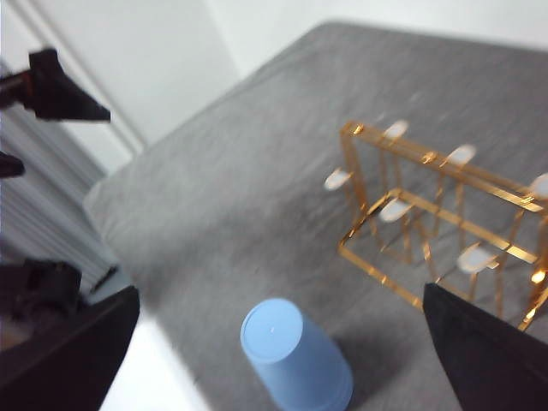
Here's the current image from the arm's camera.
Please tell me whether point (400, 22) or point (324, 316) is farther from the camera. Point (400, 22).
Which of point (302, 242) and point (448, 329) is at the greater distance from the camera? Point (302, 242).
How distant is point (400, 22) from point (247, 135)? Approx. 43.6 centimetres.
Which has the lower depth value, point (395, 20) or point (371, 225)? Point (371, 225).
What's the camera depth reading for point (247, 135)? Approx. 79.3 centimetres.
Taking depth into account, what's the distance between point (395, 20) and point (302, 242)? Approx. 60.9 centimetres.
